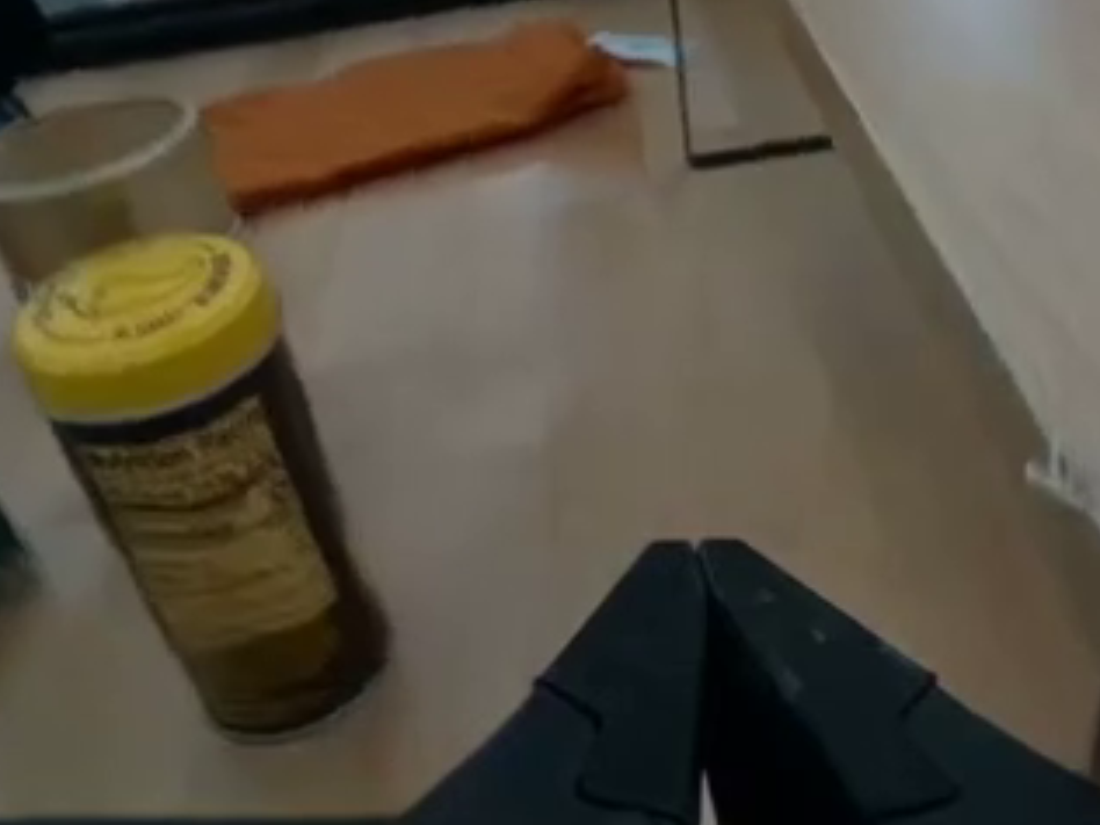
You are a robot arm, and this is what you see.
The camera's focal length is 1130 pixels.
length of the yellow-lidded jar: 11.3 cm.
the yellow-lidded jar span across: 4.5 cm.
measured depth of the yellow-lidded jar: 20.3 cm.
